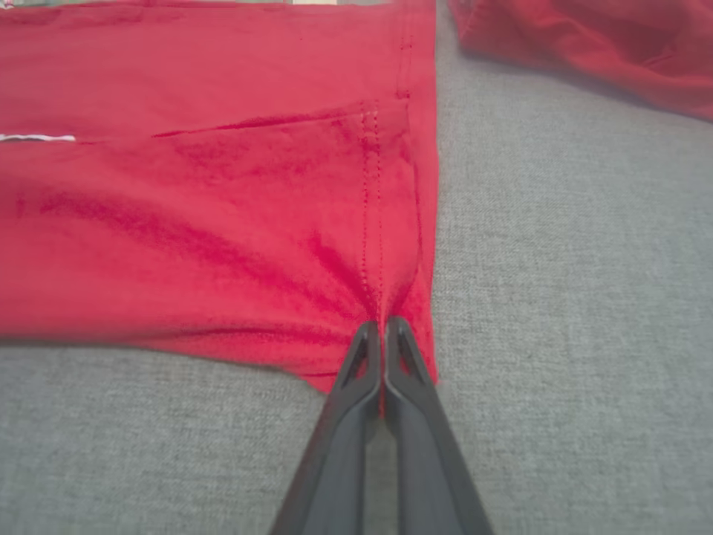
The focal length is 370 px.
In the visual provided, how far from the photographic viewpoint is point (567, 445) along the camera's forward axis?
0.090m

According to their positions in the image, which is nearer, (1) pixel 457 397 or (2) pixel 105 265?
(1) pixel 457 397

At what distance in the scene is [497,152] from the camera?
0.147 metres

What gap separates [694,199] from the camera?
0.430 ft

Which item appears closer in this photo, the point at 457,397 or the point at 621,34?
the point at 457,397

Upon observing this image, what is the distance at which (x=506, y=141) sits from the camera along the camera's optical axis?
0.150 metres

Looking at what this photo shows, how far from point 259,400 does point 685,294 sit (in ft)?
0.446

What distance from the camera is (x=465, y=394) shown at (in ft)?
0.323

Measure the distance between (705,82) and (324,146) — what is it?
176 mm

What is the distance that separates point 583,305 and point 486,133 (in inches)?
3.28

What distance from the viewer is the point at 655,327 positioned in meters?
0.105

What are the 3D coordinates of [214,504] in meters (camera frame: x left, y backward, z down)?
(0.035, -0.090, 0.058)

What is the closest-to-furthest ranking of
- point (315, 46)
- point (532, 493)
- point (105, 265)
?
point (532, 493), point (105, 265), point (315, 46)

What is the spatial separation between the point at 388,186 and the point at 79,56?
0.174 metres

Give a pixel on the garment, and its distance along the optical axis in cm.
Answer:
(148, 215), 12.3 cm

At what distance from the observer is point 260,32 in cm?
18.5

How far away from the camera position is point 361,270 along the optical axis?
0.109m

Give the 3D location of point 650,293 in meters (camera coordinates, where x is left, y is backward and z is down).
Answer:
(-0.094, -0.110, 0.009)
